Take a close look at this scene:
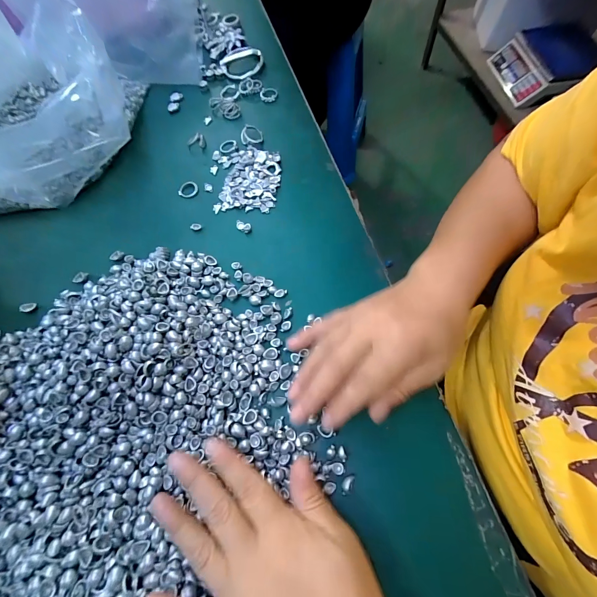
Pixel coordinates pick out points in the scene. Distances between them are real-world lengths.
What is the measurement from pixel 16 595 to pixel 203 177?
0.375 m

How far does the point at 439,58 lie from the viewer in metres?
1.273

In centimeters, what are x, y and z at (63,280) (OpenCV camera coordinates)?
(-24.2, -1.9, 31.2)

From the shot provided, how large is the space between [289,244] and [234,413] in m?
0.171

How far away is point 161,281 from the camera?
0.287 meters

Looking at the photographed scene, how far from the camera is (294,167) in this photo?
352 millimetres

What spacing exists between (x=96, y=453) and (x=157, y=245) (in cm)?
19.2

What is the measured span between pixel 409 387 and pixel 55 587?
0.268 meters

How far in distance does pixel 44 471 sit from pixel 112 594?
0.328ft

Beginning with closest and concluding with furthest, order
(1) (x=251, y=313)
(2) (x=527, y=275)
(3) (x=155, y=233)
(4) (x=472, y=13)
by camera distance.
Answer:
(2) (x=527, y=275)
(1) (x=251, y=313)
(3) (x=155, y=233)
(4) (x=472, y=13)

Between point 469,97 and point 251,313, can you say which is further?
point 469,97

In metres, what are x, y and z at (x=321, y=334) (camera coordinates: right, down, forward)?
(0.018, 0.028, 0.237)

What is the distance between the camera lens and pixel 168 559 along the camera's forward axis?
0.203 meters

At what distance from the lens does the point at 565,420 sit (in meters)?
0.177

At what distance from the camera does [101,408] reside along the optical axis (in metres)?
0.243

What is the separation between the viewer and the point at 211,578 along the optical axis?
0.579ft

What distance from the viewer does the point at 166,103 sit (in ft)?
1.340

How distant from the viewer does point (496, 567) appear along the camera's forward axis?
0.654ft

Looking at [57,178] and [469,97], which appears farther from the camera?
[469,97]

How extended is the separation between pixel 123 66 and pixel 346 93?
0.785 metres

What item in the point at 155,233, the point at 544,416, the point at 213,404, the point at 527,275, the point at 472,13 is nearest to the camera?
the point at 544,416

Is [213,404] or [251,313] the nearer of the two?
[213,404]

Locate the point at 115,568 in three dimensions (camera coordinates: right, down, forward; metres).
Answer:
(-0.120, 0.177, 0.199)
